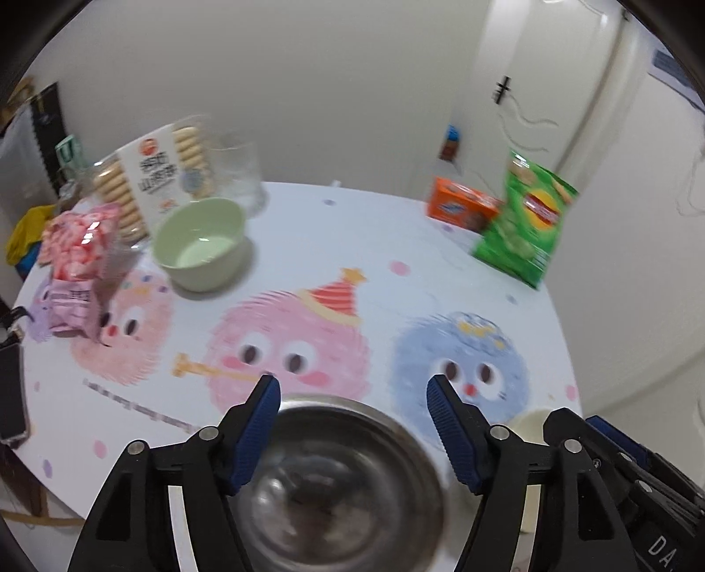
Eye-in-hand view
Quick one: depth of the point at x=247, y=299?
Roughly 28.0 centimeters from the viewpoint.
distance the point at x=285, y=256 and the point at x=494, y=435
Just about 29.7 centimeters.
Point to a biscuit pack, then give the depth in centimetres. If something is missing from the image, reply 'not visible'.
x=152, y=177, 25.4 centimeters
